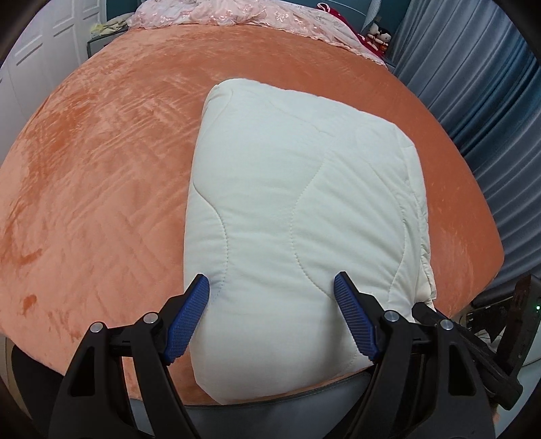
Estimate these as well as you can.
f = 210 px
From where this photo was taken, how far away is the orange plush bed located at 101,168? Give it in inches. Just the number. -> 9.1
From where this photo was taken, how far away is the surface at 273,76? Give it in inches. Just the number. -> 17.7
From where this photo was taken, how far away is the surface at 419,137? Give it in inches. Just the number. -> 20.3
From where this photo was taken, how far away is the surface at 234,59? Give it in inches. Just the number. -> 18.3
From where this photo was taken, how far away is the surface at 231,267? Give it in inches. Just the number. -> 5.0
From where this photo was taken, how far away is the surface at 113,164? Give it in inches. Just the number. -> 9.5
